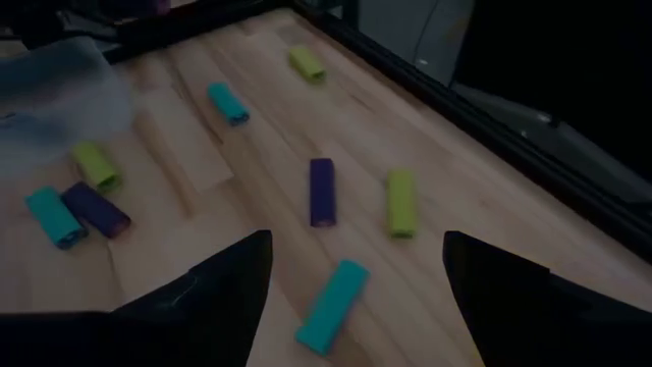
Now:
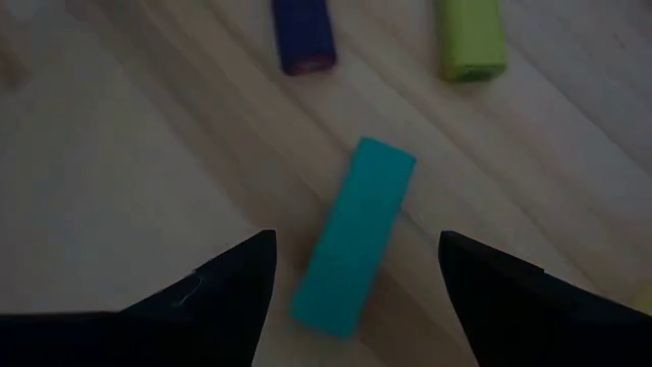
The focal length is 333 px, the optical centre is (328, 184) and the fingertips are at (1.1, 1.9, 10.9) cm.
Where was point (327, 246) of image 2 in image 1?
[319, 306]
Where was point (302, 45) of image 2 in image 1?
[320, 211]
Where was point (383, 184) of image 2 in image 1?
[350, 280]
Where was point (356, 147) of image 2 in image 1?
[340, 264]
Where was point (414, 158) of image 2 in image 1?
[367, 271]
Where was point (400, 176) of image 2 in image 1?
[359, 278]
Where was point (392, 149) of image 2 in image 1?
[356, 265]
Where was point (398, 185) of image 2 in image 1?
[357, 281]
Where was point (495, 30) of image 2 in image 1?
[411, 215]
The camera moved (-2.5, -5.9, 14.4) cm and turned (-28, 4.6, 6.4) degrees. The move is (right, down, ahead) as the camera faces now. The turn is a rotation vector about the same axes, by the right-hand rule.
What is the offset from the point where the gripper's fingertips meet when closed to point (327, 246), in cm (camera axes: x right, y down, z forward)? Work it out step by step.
In image 1: (319, 306)
Lens distortion: small
With the camera's turn undone = (319, 306) rotated by (28, -4.6, -6.4) degrees = (297, 140)
Disparity in y = 140 - 246 = -106 px
Pixels from centre = 140 - 184 = -44 px
Depth = (focal length * move down - pixels from centre * move ahead) / disparity = (333 * (-5.9) - (-44) * 14.4) / (-106) = (-1964.7 - (-633.6)) / (-106) = -1331.1 / (-106) = 12.6 cm
Right of the camera = (x - centre x) * depth / focal length = (327 - 328) * 12.6 / 333 = 0.0 cm
Down from the camera = (y - centre y) * depth / focal length = (246 - 184) * 12.6 / 333 = 2.3 cm
Offset = (right, down, depth) - fingertips = (0.0, 2.3, 12.6) - (1.1, 1.9, 10.9) = (-1.1, 0.4, 1.7) cm
Between the fingers? maybe
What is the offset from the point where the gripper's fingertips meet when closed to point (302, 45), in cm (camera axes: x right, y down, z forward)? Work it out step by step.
In image 1: (320, 211)
Lens distortion: small, but the shift is too small to rely on once the turn is undone
Depth by eye ≈ 13.9 cm
Right of the camera = (x - centre x) * depth / focal length = (302 - 328) * 13.9 / 333 = -1.1 cm
Down from the camera = (y - centre y) * depth / focal length = (45 - 184) * 13.9 / 333 = -5.8 cm
Offset = (right, down, depth) - fingertips = (-1.1, -5.8, 13.9) - (1.1, 1.9, 10.9) = (-2.2, -7.7, 3.0) cm
Between the fingers? no
